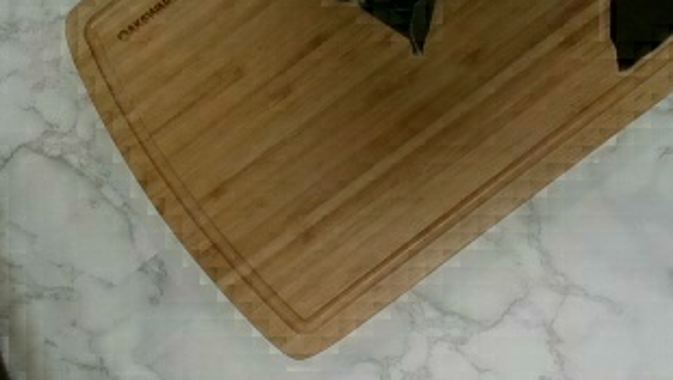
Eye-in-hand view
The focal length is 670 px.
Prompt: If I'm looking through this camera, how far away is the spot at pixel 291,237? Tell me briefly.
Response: Relative to the camera, the spot at pixel 291,237 sits at a depth of 44.2 centimetres.

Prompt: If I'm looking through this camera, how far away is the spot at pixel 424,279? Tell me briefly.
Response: Relative to the camera, the spot at pixel 424,279 sits at a depth of 43.9 centimetres.

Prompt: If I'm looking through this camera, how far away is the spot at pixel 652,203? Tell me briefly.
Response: Relative to the camera, the spot at pixel 652,203 sits at a depth of 41.6 centimetres.

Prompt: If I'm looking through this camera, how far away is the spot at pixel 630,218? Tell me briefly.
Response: Relative to the camera, the spot at pixel 630,218 sits at a depth of 41.7 centimetres.

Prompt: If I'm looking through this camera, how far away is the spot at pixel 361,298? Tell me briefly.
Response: Relative to the camera, the spot at pixel 361,298 sits at a depth of 43.1 centimetres.

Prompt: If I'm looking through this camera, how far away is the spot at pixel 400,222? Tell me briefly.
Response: Relative to the camera, the spot at pixel 400,222 sits at a depth of 43.1 centimetres.

